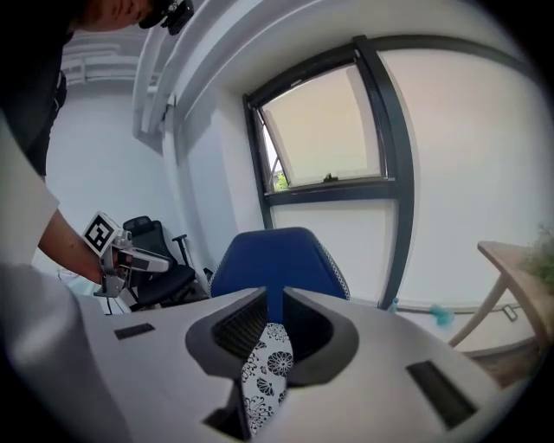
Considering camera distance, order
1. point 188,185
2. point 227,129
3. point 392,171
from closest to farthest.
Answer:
point 392,171
point 227,129
point 188,185

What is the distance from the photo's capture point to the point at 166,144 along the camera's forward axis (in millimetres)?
812

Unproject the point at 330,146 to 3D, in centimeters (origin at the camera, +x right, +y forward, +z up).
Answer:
(35.5, 78.3, 50.4)

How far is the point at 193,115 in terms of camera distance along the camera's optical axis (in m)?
0.790

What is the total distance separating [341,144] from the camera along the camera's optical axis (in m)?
0.739

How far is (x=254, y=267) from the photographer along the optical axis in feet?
1.249

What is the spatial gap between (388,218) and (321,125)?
71.1 centimetres

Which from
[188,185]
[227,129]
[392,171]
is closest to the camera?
[392,171]

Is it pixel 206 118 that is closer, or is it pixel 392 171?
pixel 392 171

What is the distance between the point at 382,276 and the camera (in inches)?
26.04

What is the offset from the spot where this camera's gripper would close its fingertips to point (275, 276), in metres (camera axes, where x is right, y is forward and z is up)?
(0.001, 0.251, -0.106)

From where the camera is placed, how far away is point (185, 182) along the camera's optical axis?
3.495 feet

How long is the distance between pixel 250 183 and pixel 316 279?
0.761 metres

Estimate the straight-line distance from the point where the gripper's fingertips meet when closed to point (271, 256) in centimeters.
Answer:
27.4

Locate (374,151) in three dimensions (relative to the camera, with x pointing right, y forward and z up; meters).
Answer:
(0.594, 0.642, 0.426)

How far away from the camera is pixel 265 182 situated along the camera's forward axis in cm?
94.0

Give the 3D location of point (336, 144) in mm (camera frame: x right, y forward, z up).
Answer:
(388, 756, 505)

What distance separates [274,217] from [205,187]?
58.8cm

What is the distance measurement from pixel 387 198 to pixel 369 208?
4.55 inches

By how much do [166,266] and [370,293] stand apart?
1.087 m

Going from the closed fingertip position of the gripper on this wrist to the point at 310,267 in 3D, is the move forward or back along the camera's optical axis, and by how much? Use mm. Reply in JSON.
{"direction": "forward", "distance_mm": 227}

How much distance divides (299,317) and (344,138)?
0.962 meters

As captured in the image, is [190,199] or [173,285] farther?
[190,199]

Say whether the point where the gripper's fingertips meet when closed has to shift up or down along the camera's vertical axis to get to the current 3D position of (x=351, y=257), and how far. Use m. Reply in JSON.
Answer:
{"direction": "down", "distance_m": 0.183}

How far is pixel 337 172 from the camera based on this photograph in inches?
33.23

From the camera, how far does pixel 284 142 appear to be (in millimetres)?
940

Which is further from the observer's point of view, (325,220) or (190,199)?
(190,199)
